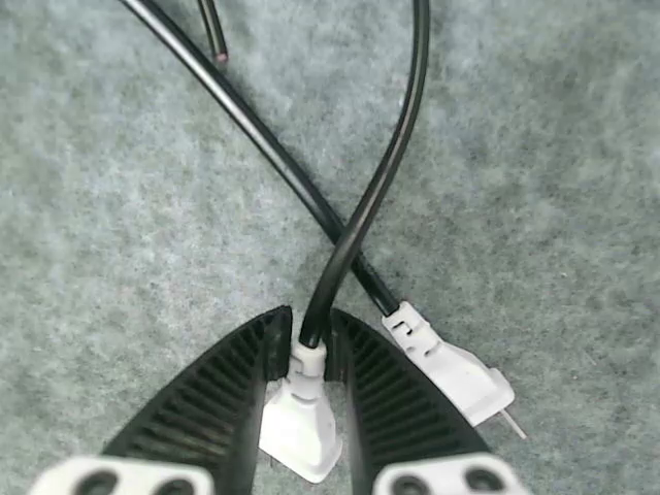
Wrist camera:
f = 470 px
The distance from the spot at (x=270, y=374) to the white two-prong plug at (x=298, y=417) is 24 millimeters.
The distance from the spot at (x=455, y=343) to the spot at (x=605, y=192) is 60 millimeters.
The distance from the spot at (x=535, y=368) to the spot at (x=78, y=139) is 149 millimeters.
